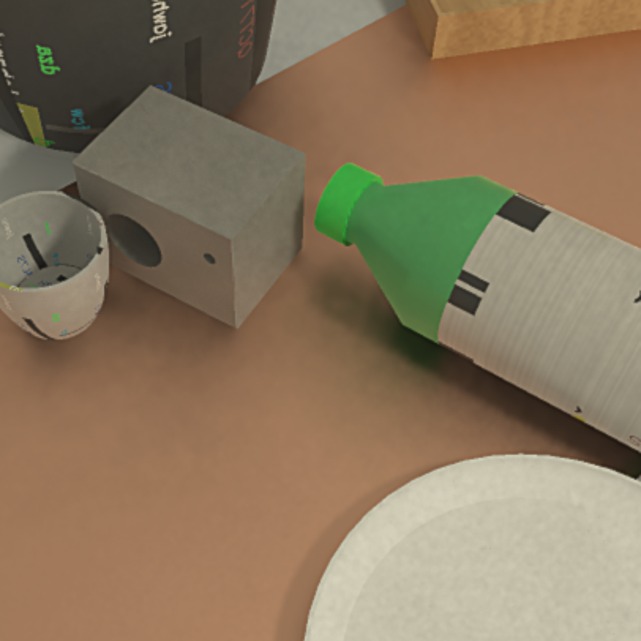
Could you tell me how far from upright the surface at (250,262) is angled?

0°

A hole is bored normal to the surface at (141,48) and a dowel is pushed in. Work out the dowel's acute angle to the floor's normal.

82°

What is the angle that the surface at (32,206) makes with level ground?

88°

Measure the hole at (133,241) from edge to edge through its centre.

3 cm

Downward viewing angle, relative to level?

53°

